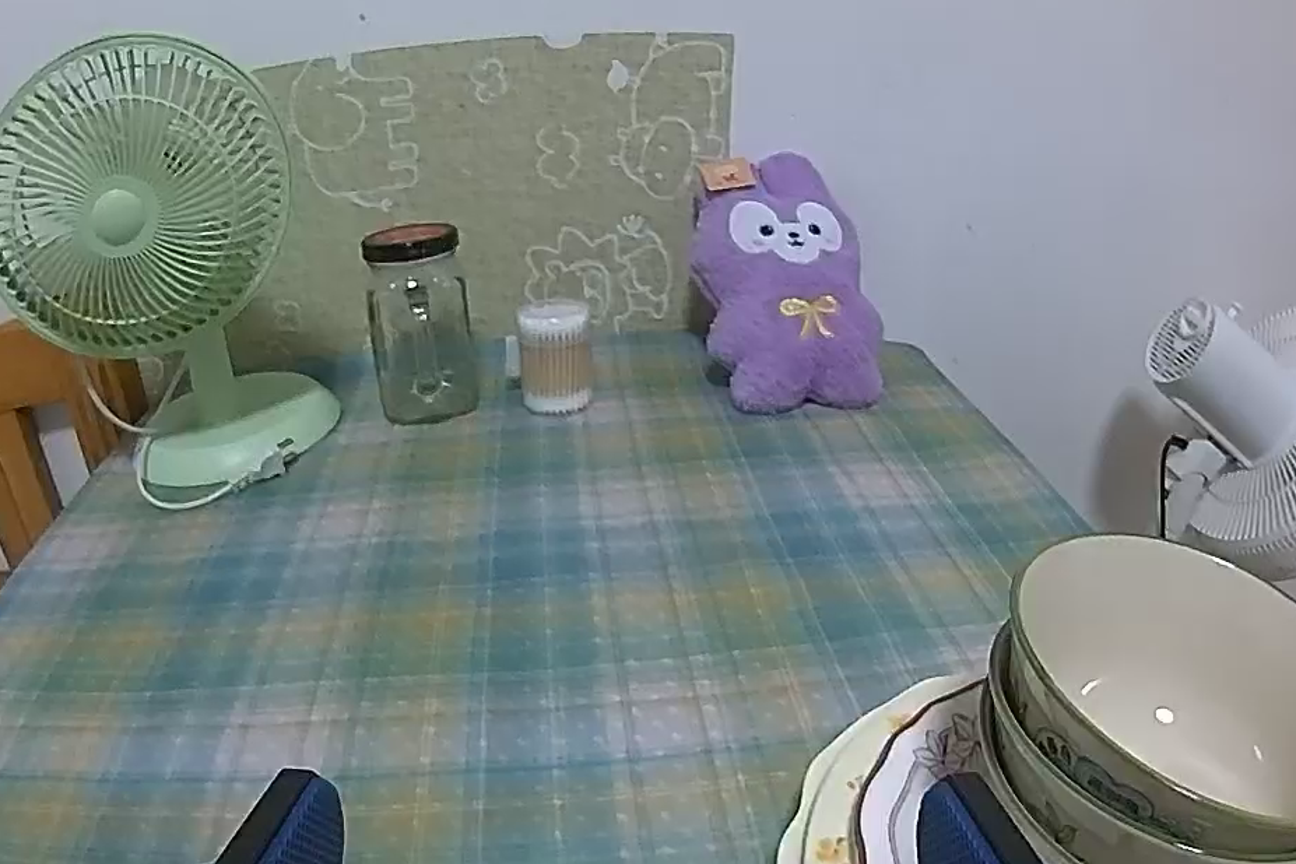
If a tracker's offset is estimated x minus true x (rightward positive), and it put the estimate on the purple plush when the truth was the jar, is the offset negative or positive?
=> positive
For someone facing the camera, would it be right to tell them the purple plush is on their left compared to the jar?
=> yes
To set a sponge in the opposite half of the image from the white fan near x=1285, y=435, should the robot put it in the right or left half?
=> left
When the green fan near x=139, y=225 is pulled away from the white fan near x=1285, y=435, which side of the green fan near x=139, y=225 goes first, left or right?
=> left
